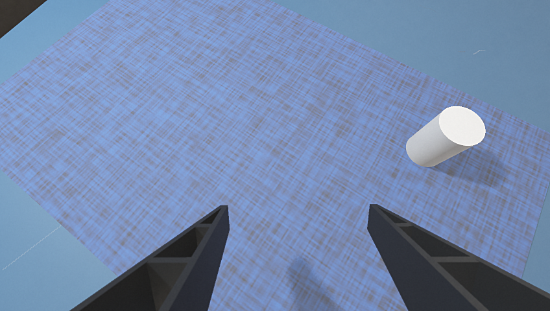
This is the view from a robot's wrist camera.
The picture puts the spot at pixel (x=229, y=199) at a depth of nineteen centimetres.
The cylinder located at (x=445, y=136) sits fifteen centimetres from the camera.
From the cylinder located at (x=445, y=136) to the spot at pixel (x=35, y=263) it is thirty centimetres.
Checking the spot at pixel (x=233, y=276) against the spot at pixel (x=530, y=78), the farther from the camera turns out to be the spot at pixel (x=530, y=78).
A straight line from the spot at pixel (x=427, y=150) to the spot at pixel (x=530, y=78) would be fifteen centimetres long.
